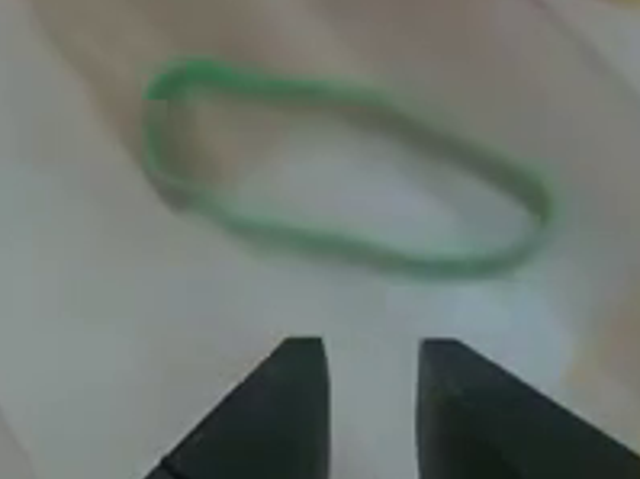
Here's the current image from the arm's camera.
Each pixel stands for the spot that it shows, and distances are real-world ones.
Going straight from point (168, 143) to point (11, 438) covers 5.8 cm.
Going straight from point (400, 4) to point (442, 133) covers 2.7 cm.
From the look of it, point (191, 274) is 18.2 cm from the camera.
